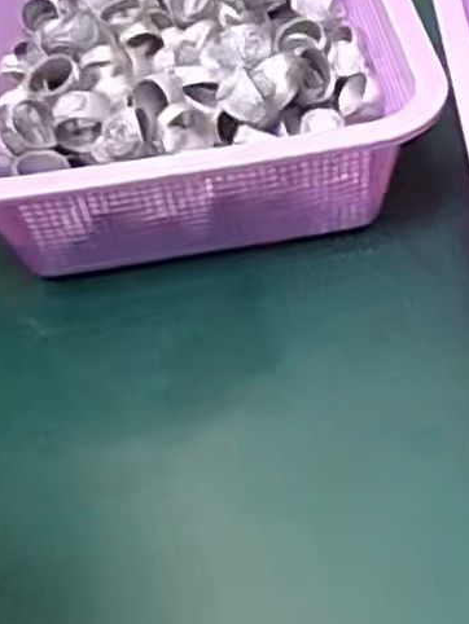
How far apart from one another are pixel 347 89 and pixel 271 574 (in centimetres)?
23.4

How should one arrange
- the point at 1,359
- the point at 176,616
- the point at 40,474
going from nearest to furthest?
the point at 176,616, the point at 40,474, the point at 1,359

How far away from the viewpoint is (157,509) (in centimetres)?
37.9

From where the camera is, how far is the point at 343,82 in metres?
0.471

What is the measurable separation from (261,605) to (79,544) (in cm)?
7.3

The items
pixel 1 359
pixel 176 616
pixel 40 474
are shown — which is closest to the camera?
pixel 176 616

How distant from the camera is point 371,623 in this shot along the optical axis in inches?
13.32

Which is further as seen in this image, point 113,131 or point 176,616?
point 113,131

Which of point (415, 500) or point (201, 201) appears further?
point (201, 201)

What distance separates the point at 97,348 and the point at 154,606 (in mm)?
130

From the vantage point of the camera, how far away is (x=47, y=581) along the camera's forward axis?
36.4cm

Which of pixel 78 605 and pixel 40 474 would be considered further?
pixel 40 474

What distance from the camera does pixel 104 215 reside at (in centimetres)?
42.5

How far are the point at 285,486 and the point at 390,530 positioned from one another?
45 mm

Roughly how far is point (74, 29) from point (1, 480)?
0.725 ft

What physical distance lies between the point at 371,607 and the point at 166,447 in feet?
0.350

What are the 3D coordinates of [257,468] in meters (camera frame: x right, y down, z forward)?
(0.009, 0.061, 0.388)

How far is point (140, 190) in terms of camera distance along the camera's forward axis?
0.403 metres

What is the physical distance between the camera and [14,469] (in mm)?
403

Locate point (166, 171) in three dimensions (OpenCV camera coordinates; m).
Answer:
(-0.026, -0.055, 0.391)

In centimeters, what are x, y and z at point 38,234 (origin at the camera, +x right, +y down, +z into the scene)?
(-8.3, -3.3, 43.3)

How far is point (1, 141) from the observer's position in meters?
0.451

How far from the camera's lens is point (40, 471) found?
40.1cm
